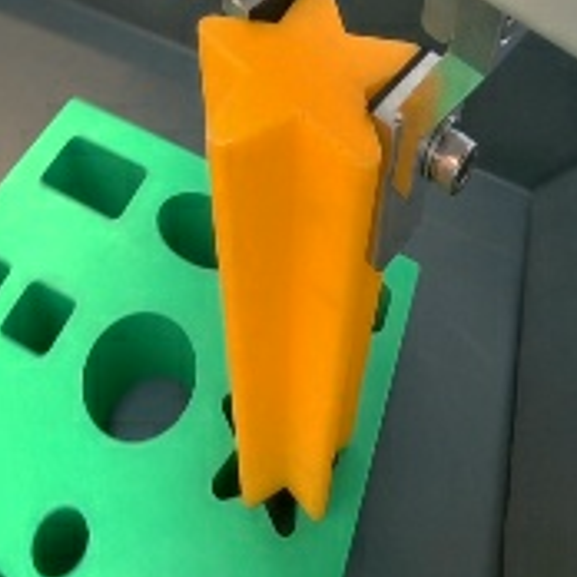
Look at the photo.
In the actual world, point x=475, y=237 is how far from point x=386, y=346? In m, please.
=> 0.146 m
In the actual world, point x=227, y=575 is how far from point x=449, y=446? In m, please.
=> 0.147 m
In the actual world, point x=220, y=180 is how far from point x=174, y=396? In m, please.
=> 0.195 m
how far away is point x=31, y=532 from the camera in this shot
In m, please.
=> 0.209 m
